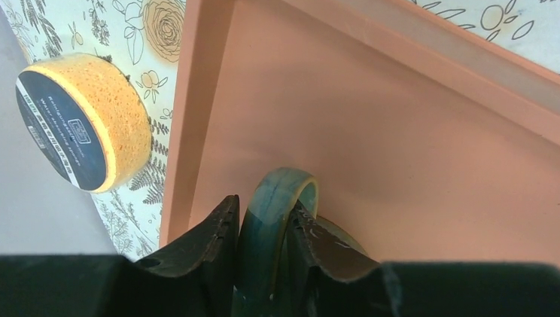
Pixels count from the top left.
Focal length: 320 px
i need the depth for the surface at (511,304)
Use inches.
1.3in.
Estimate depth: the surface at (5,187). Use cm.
27.9cm.
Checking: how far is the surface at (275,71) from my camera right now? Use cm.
Roughly 15.1cm from the viewpoint.
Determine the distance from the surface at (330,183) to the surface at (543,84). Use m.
The distance is about 0.092m.
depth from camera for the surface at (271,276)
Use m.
Roughly 0.118m from the viewpoint.
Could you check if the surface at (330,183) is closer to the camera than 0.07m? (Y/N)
N.
